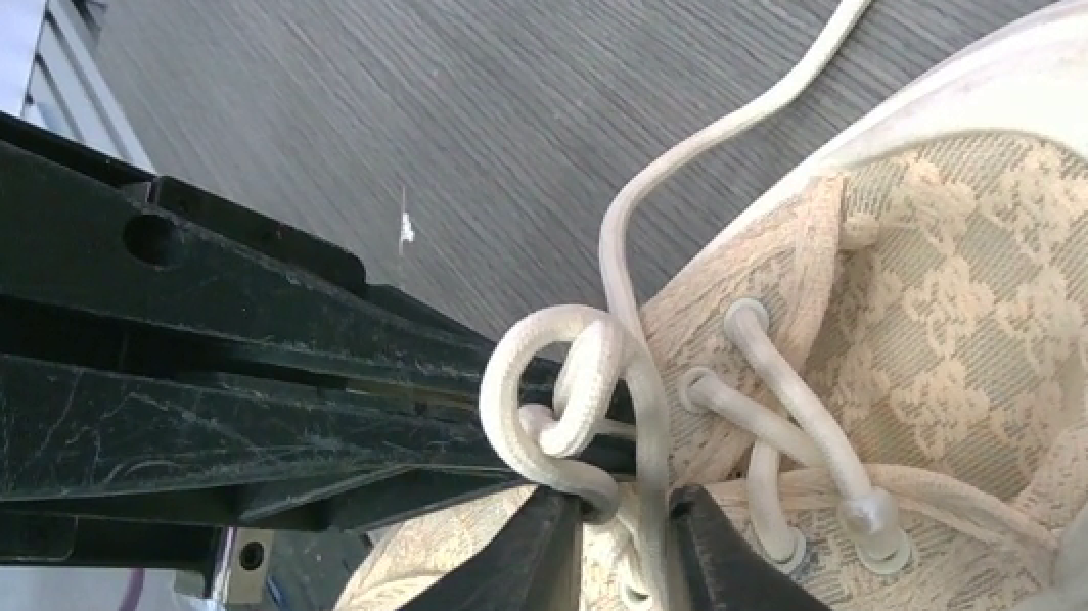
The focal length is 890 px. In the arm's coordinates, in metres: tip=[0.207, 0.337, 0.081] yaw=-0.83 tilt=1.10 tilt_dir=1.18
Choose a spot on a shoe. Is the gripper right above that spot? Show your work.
Shoe: pixel (1080, 297)
Going straight down, the gripper lands at: (621, 502)
Error right in the image ~ 0.067 m
Error up in the image ~ 0.031 m
Image right, in the arm's axes = (cos(yaw), sin(yaw)) = (cos(-0.83), sin(-0.83)) = (0.675, -0.738)
Image up, in the arm's axes = (-sin(yaw), cos(yaw)) = (0.738, 0.675)
Move = error right * image right + error up * image up = 0.067 * (0.675, -0.738) + 0.031 * (0.738, 0.675) = (0.068, -0.029) m
Goal = tip + move = (0.207, 0.337) + (0.068, -0.029) = (0.275, 0.308) m
Length of the move = sqrt(0.068**2 + (-0.029)**2) = 0.074 m
Lined up (within 0.02 m)? 0.074 >= 0.02, so no
